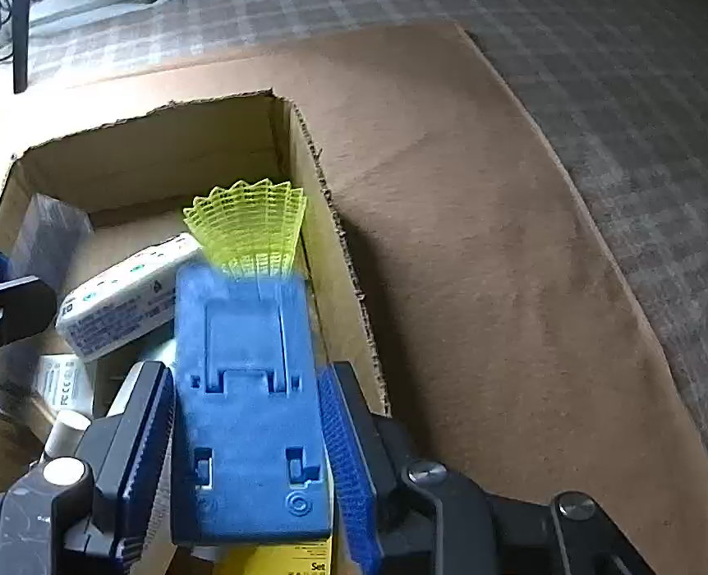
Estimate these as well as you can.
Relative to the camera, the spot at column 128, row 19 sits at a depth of 44.7cm.
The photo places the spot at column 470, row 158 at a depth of 32.4cm.
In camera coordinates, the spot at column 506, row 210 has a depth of 30.0cm.
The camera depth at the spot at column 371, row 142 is 33.0cm.
